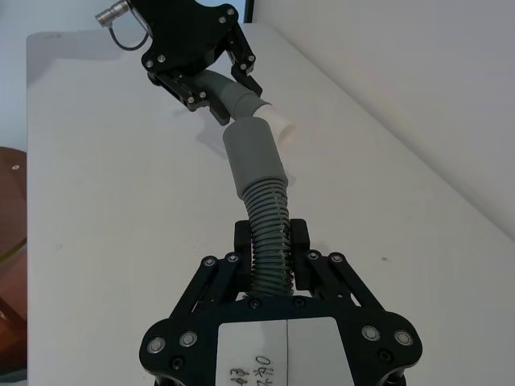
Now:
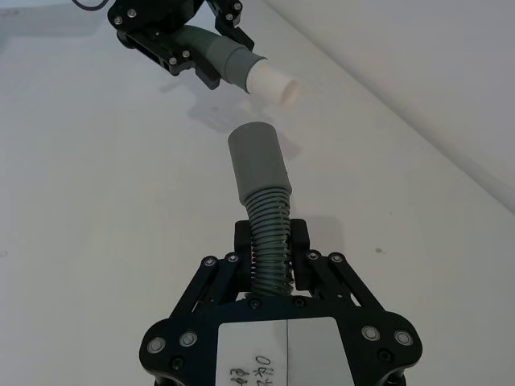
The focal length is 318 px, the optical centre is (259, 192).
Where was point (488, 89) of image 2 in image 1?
[478, 125]
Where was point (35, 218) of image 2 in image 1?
[81, 221]
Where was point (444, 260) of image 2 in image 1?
[440, 272]
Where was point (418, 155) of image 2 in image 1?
[418, 180]
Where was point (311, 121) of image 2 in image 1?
[322, 145]
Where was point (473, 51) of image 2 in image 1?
[465, 92]
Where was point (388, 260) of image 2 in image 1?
[390, 270]
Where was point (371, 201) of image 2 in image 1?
[376, 218]
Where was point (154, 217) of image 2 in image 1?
[186, 224]
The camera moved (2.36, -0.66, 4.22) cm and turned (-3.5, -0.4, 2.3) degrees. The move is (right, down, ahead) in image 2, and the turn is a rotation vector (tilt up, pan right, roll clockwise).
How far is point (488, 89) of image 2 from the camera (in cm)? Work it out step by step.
Match in image 1: (478, 125)
Lens distortion: small
Without the rotation = (478, 125) rotated by (3.5, 0.4, -2.3) degrees = (481, 95)
Parallax in x = 481 - 488 = -7 px, too small to triangulate
Depth ~ 32.2 cm
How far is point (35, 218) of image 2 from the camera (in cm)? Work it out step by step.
Match in image 1: (81, 221)
Lens distortion: small
Without the rotation = (81, 221) rotated by (3.5, 0.4, -2.3) degrees = (86, 208)
Parallax in x = 86 - 35 = 51 px
Pixels from centre = 86 - 259 = -173 px
Depth = (focal length * move right - pixels from centre * move ahead) / parallax = (318 * 2.36 - (-173) * 4.22) / 51 = (750.48 - (-730.06)) / 51 = 1480.54 / 51 = 29.0 cm
